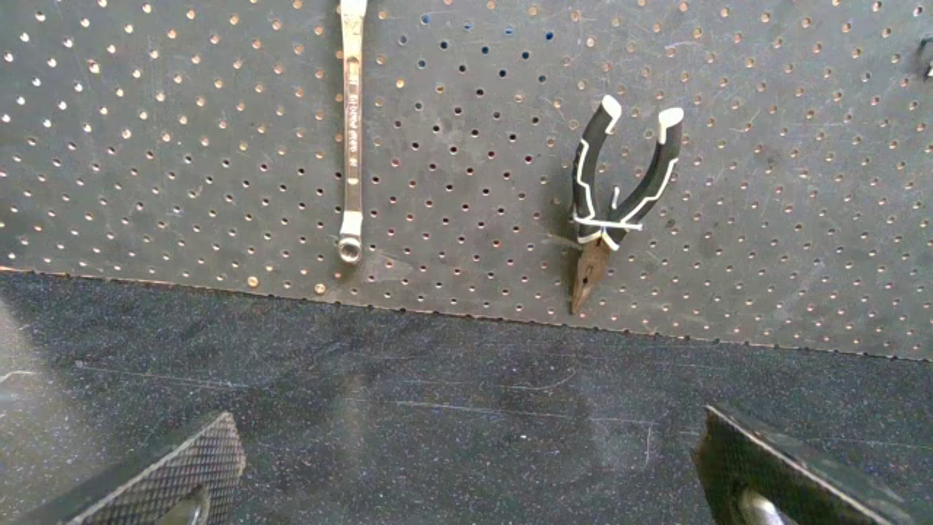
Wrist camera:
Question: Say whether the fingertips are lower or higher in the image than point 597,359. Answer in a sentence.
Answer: The fingertips are lower in the image.

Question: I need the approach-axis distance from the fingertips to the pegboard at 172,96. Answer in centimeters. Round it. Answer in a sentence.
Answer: The approach-axis offset between the TCP and the pegboard at 172,96 is 24cm.

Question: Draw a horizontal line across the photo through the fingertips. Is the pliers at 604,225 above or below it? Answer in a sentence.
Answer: The pliers at 604,225 appears above the fingertips in the photo.

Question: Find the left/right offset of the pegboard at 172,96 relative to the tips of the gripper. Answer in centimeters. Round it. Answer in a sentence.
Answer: Lining my fingers up with the pegboard at 172,96 takes a sideways move of 20cm to the left.

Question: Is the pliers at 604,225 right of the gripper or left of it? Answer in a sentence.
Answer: Measured against the claw, the pliers at 604,225 lies right.

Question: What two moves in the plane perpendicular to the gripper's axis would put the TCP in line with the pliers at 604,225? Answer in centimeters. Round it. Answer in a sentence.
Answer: In gripper coordinates, pointing the fingers straight at the pliers at 604,225 calls for a shift of 8cm to the right and 4cm down.

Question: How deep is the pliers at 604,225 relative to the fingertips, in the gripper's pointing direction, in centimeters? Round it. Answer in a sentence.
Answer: Along the tool axis, the pliers at 604,225 sits beyond the tool tip by 22cm.

